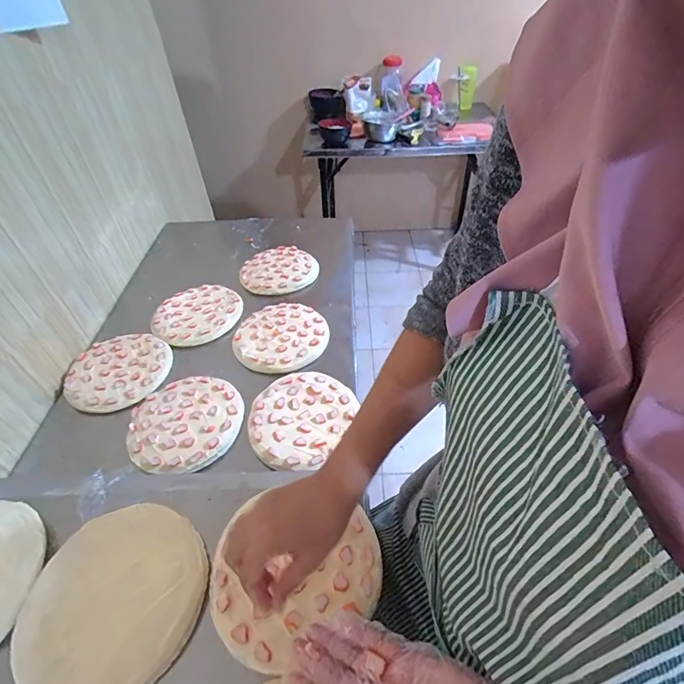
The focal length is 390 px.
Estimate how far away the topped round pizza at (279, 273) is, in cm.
102.5
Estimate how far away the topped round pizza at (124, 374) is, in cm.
79.4
